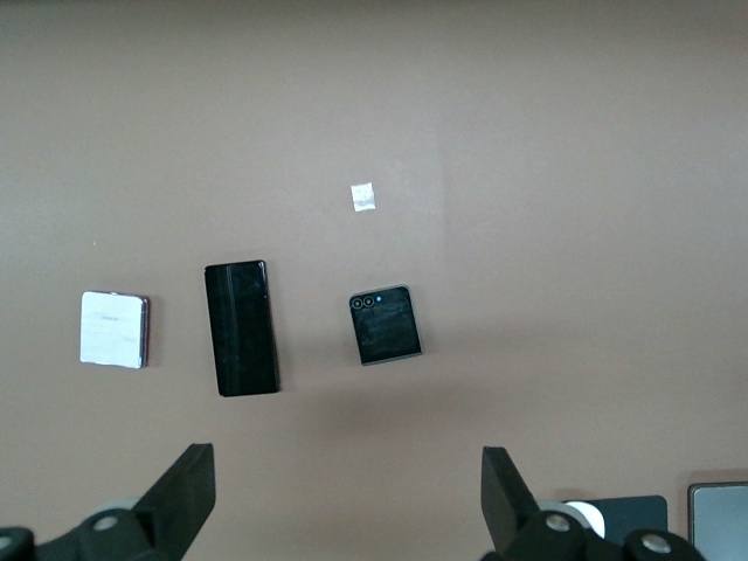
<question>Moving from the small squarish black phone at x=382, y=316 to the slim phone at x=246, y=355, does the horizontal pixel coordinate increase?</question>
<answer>no</answer>
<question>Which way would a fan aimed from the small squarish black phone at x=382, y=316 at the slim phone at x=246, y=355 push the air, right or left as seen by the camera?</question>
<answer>left</answer>
